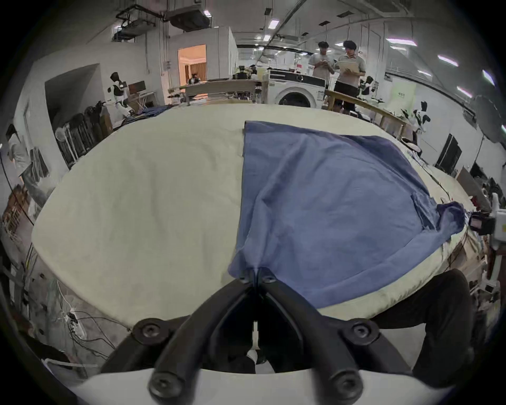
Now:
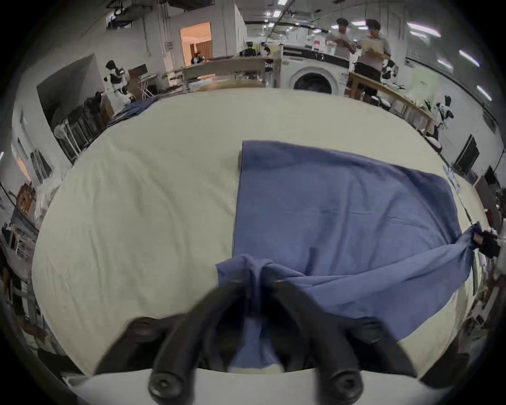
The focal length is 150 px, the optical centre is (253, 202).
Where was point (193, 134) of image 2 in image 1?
[210, 124]
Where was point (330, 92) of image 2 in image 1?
[309, 106]
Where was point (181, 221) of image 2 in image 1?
[213, 151]
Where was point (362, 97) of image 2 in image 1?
[341, 111]
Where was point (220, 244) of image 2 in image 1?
[238, 156]
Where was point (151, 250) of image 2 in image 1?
[194, 161]
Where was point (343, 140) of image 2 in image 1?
[309, 128]
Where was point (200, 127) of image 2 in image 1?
[214, 121]
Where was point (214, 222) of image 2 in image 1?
[234, 150]
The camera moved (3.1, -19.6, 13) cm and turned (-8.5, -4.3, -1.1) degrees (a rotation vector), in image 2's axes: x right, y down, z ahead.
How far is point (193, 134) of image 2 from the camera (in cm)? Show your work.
Match in image 1: (210, 124)
Lens distortion: too large to triangulate
Depth by eye: about 32.2 cm
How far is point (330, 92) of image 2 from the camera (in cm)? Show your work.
Match in image 1: (309, 106)
Lens distortion: too large to triangulate
Depth by eye: about 96.7 cm
